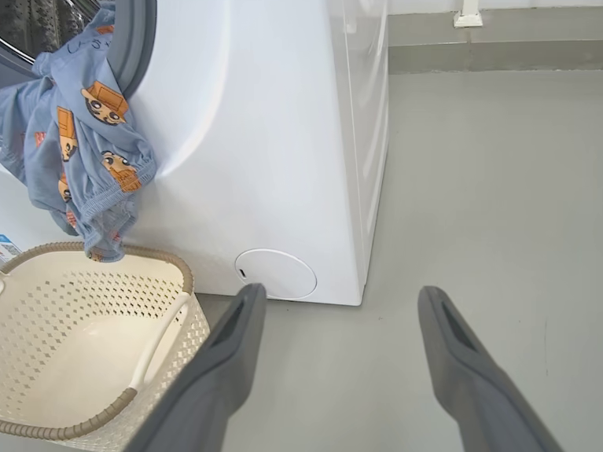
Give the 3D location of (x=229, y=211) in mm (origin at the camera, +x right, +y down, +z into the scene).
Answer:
(-76, -15, 420)

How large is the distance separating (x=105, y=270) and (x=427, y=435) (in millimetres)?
443

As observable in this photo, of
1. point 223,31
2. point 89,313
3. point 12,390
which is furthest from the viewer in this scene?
point 89,313

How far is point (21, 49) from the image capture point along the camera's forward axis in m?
0.47

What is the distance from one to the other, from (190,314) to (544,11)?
1.14 m

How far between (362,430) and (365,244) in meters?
0.22

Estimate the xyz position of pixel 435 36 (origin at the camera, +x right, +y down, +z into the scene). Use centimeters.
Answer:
(32.9, -46.2, 92.0)

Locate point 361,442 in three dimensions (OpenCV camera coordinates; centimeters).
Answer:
(6.4, 23.2, 40.1)

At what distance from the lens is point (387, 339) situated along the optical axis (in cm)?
47.9

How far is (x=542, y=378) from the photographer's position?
0.41 m

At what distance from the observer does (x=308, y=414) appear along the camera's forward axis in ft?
1.43

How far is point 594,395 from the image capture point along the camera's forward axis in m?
0.39

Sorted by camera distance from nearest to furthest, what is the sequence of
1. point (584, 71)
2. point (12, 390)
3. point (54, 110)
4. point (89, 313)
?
point (54, 110)
point (12, 390)
point (89, 313)
point (584, 71)

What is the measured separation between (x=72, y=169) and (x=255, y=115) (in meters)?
0.18

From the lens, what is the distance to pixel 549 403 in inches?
15.30

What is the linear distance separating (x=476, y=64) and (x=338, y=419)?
2.880ft

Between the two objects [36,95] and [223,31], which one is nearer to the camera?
[223,31]

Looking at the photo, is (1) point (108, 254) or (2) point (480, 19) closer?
(1) point (108, 254)

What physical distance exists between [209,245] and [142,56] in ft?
0.72

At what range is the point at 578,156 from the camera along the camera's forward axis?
66.3 cm

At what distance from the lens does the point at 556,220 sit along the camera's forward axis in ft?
1.85

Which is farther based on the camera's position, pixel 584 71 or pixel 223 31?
pixel 584 71

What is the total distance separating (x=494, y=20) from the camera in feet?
3.17
